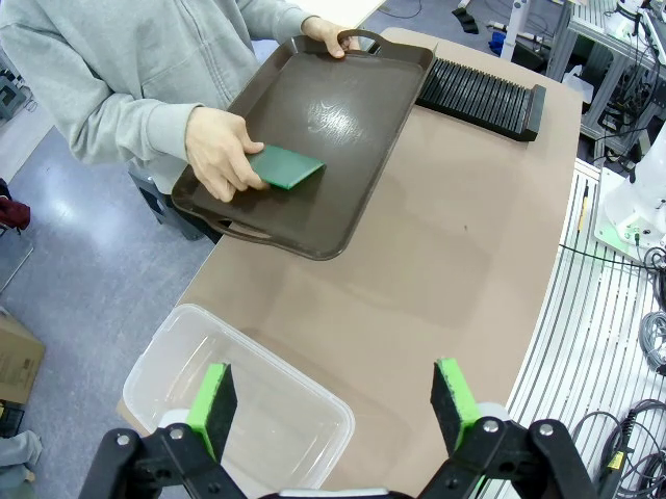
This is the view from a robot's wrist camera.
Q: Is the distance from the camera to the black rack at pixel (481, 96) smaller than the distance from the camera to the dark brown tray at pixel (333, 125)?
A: no
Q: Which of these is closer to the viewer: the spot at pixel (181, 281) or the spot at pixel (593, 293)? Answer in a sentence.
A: Comparing the spot at pixel (181, 281) and the spot at pixel (593, 293), the smaller distance from the camera belongs to the spot at pixel (593, 293).
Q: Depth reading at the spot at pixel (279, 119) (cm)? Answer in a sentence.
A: The estimated depth of the spot at pixel (279, 119) from the camera is 56.5 centimetres.
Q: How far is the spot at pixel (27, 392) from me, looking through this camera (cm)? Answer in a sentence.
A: The spot at pixel (27, 392) sits 137.8 centimetres from the camera.
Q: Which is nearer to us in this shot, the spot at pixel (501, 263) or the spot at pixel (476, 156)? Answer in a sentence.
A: In the depth comparison of the spot at pixel (501, 263) and the spot at pixel (476, 156), the closer one is the spot at pixel (501, 263).
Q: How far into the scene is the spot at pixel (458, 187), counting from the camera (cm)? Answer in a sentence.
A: Relative to the camera, the spot at pixel (458, 187) sits at a depth of 70.5 centimetres.
